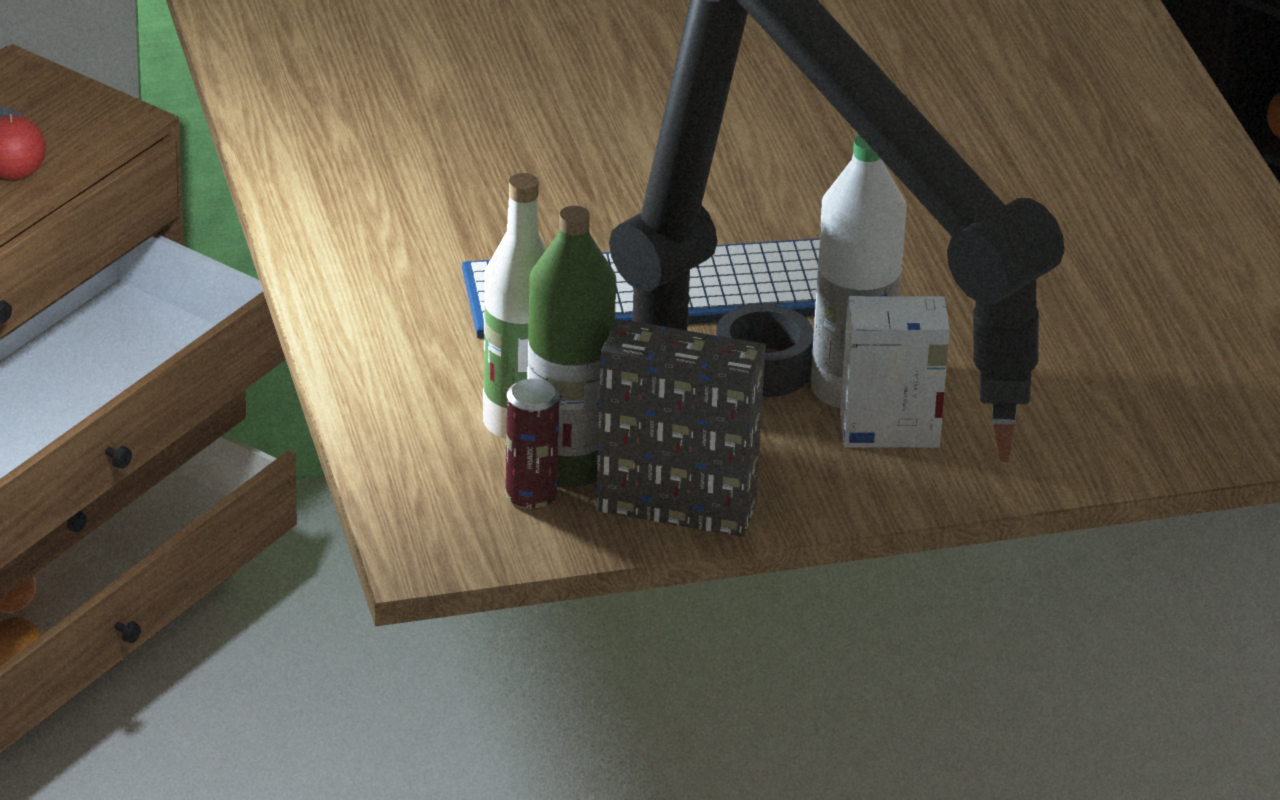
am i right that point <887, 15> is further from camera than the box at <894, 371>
Yes
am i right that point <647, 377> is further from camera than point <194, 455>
No
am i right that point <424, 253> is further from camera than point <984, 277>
Yes
